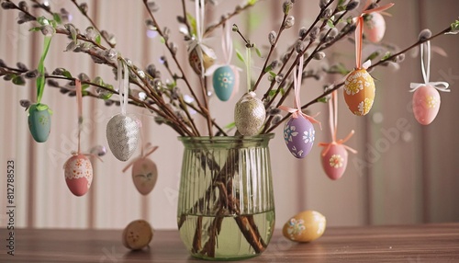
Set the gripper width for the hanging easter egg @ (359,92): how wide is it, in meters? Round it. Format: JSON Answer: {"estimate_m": 0.04}
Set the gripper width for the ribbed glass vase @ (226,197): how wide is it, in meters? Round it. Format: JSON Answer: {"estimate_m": 0.12}
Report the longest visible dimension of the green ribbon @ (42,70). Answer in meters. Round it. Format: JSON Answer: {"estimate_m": 0.08}
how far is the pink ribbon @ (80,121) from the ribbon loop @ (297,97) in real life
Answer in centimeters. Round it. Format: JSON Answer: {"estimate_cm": 28}
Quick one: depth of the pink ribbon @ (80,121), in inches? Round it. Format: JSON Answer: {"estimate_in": 40}
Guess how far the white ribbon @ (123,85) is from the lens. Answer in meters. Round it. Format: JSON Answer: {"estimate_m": 0.97}
